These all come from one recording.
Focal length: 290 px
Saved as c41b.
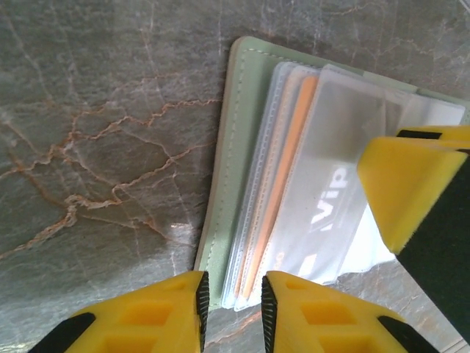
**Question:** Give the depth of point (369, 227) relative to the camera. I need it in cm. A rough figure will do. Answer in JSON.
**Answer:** {"value_cm": 16}

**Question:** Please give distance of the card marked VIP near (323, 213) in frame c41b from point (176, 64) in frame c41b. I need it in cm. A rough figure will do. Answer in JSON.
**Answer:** {"value_cm": 9}

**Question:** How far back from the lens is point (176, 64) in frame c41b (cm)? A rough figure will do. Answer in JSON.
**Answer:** {"value_cm": 8}

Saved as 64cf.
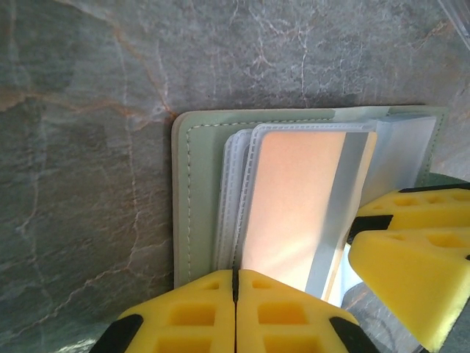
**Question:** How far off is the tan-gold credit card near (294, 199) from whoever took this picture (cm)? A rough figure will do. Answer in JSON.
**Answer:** {"value_cm": 10}

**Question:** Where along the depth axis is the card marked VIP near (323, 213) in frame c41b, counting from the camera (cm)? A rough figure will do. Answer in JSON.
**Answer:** {"value_cm": 13}

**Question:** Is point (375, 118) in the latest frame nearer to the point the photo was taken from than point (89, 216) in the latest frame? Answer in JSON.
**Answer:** {"value": false}

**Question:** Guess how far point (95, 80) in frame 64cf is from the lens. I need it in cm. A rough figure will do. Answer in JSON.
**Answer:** {"value_cm": 6}

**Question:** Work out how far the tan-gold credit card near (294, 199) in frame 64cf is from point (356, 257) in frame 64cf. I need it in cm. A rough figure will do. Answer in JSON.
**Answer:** {"value_cm": 4}

